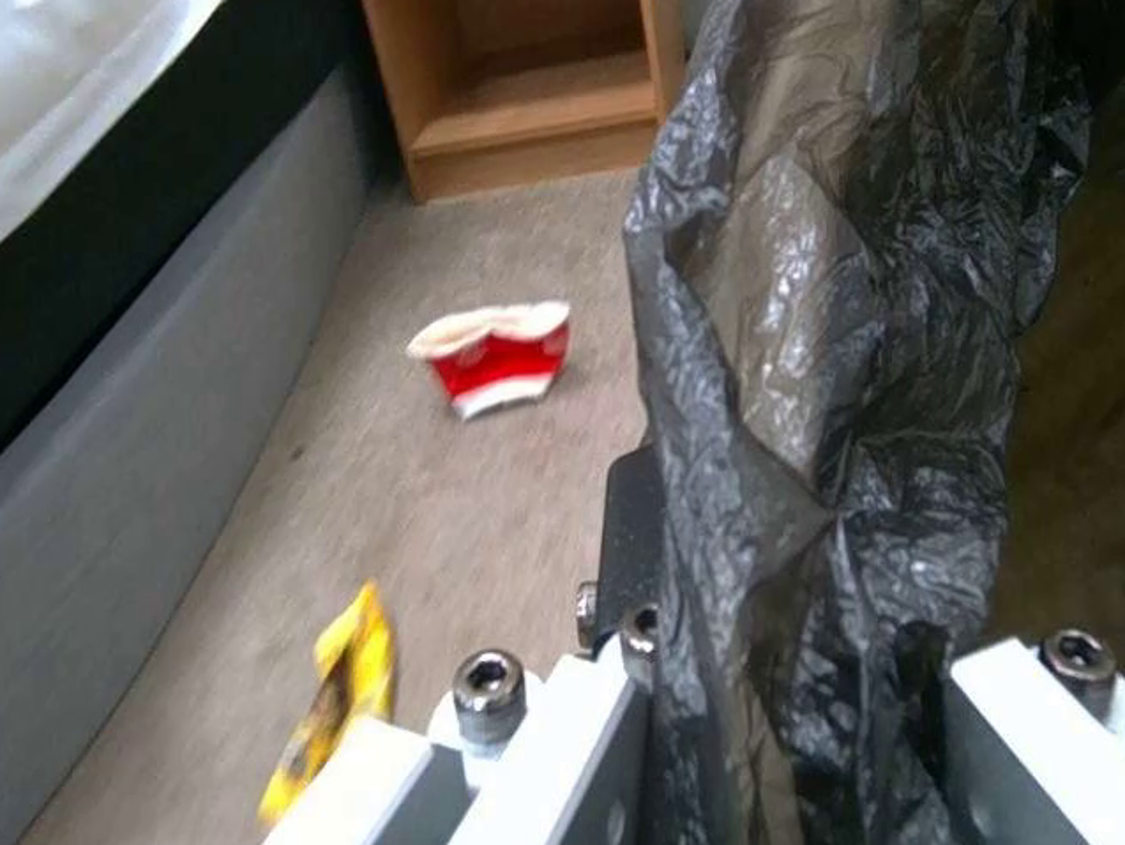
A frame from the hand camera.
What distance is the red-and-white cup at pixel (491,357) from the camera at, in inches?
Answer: 34.8
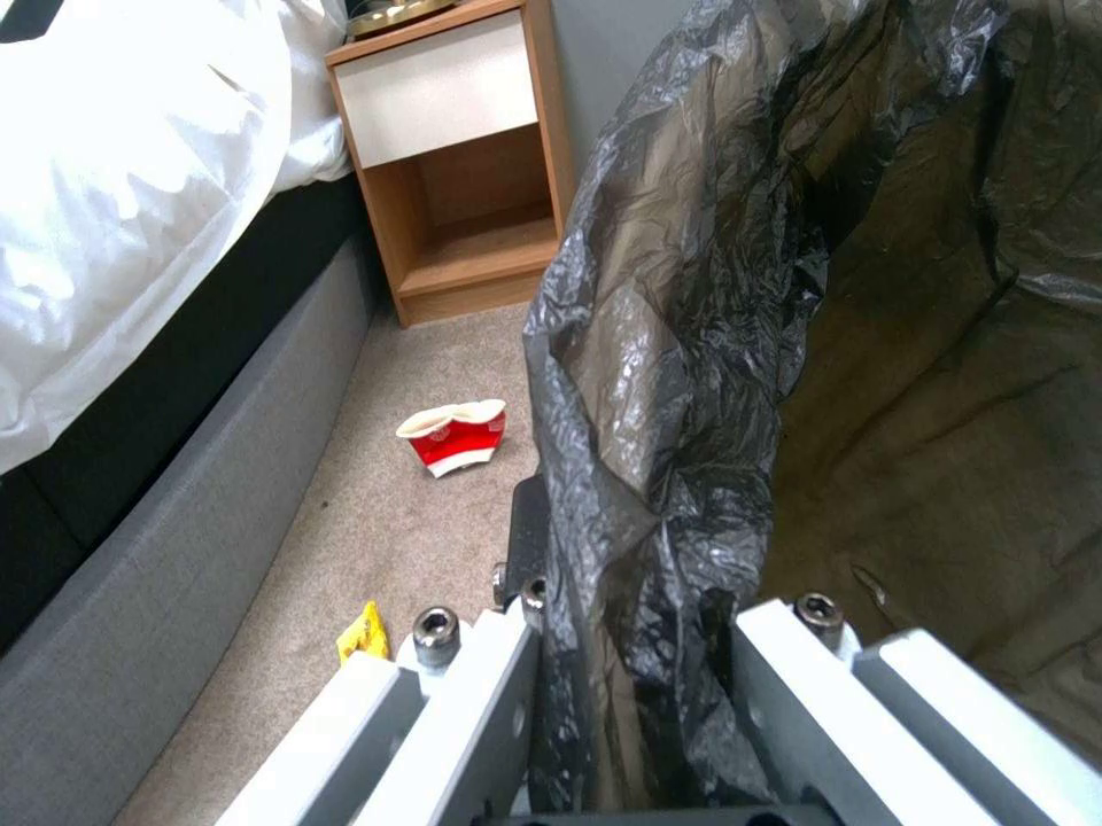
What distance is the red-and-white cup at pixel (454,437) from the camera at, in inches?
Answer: 33.1
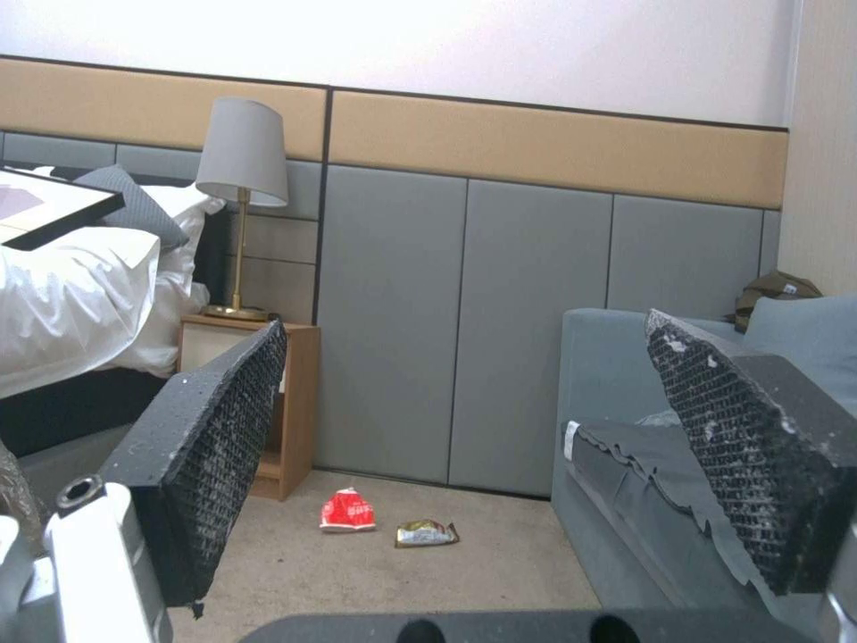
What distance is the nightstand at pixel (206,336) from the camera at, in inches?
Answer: 54.6
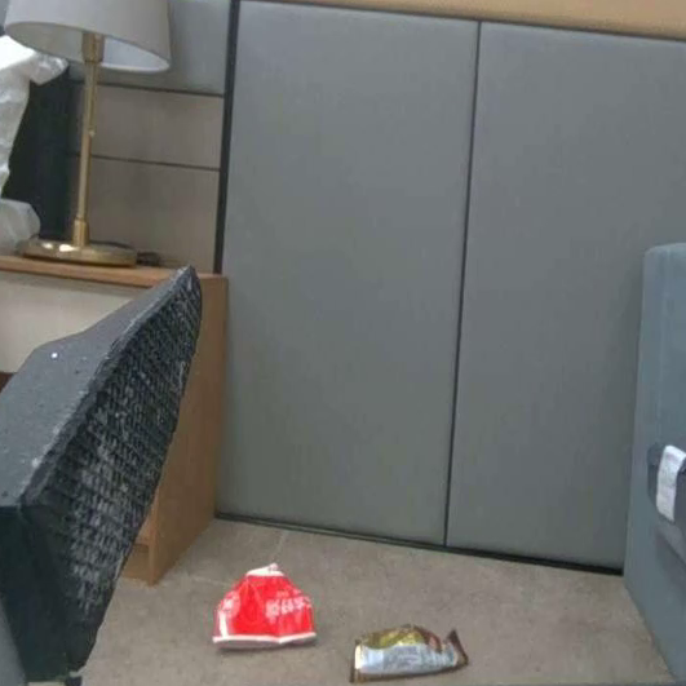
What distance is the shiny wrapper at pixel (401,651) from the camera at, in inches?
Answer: 39.7
